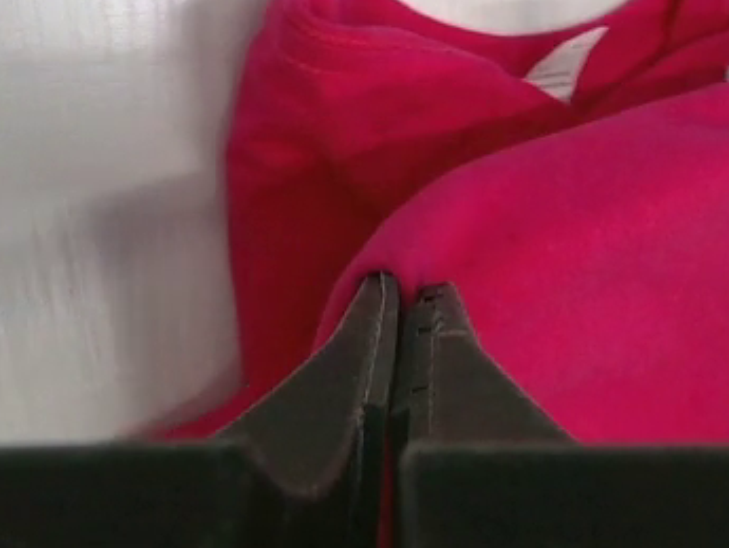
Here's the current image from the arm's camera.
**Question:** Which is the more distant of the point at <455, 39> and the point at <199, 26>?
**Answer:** The point at <455, 39>.

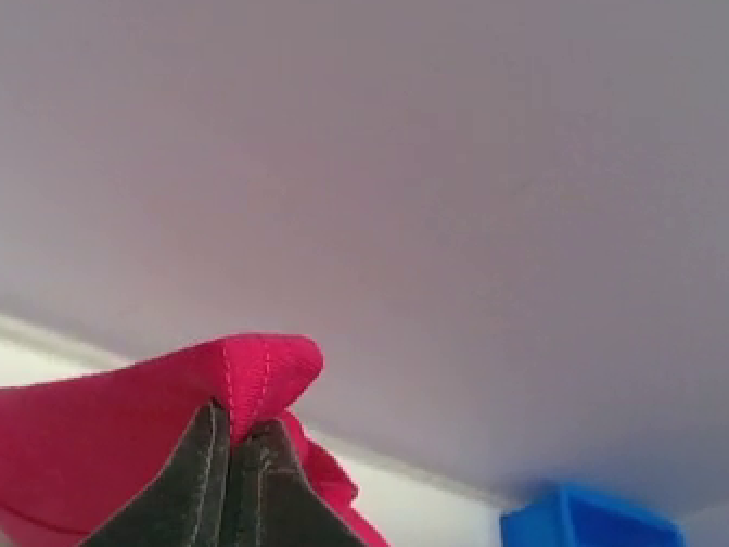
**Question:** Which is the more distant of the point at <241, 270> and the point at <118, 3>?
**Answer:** The point at <241, 270>.

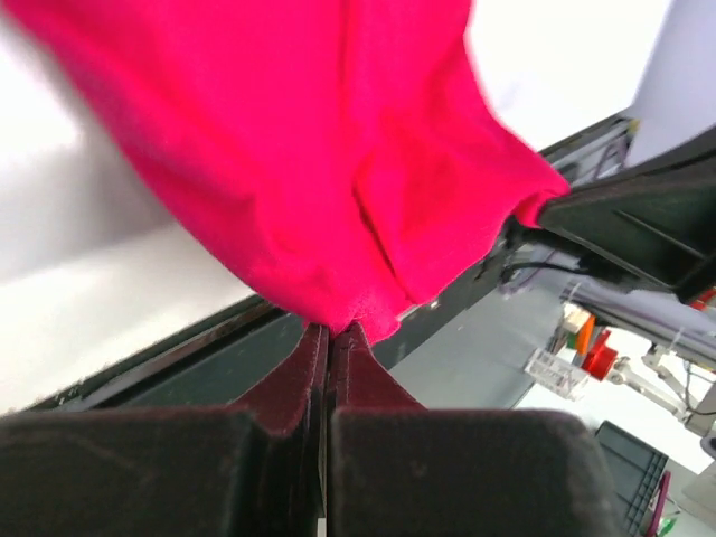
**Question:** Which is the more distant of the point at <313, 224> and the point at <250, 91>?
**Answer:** The point at <313, 224>.

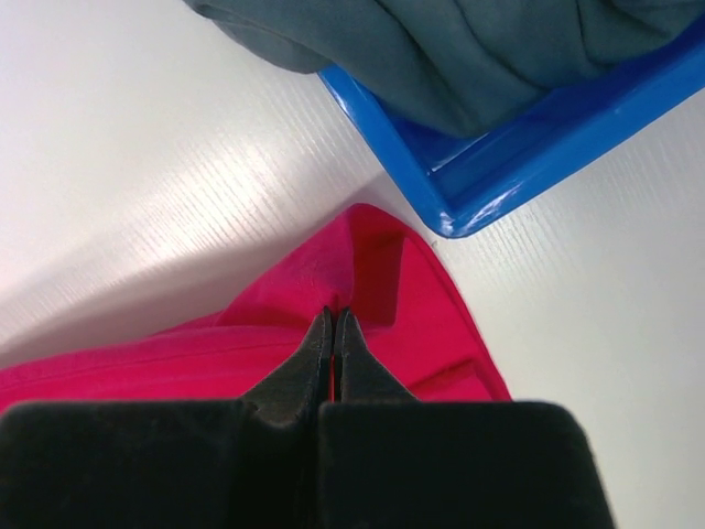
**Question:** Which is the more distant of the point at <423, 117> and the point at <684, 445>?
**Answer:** The point at <684, 445>.

